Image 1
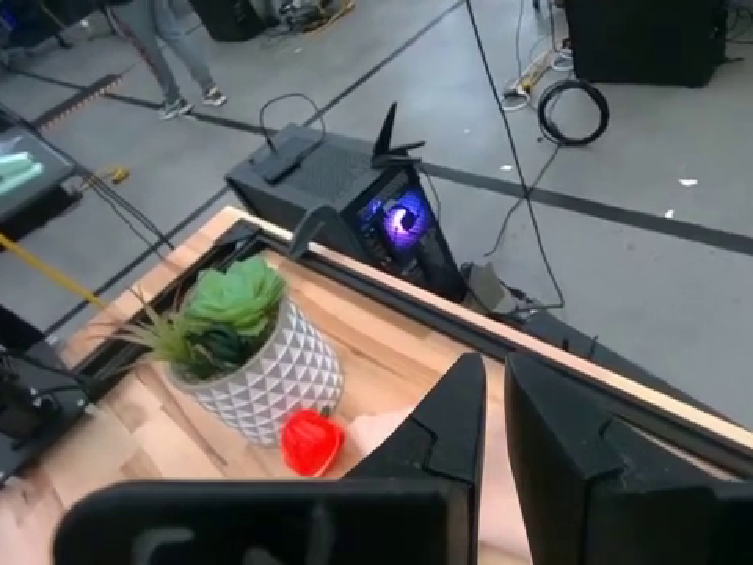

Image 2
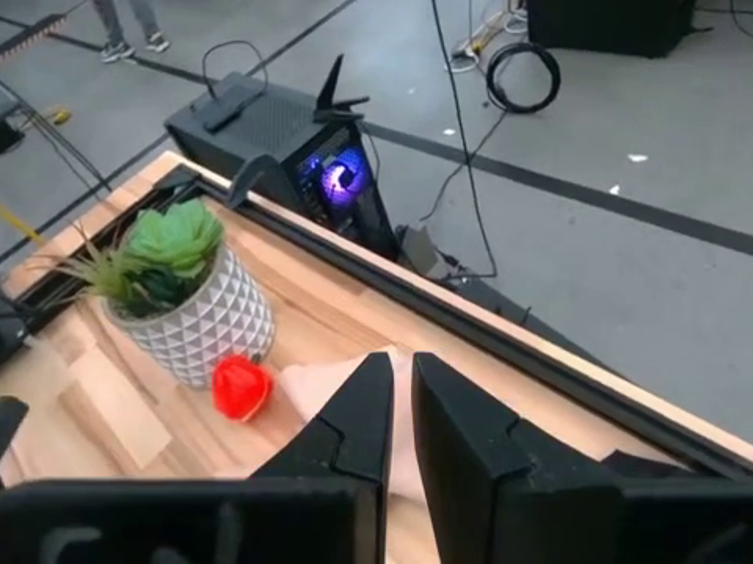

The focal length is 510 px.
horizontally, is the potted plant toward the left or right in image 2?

Left

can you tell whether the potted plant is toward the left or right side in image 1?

Left

